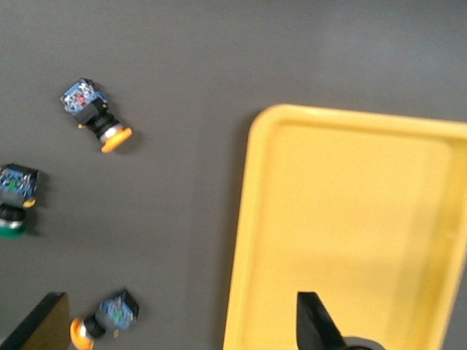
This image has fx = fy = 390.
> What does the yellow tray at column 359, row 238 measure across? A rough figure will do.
Somewhere near 11 in.
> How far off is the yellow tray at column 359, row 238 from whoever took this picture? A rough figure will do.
18 in from the camera.
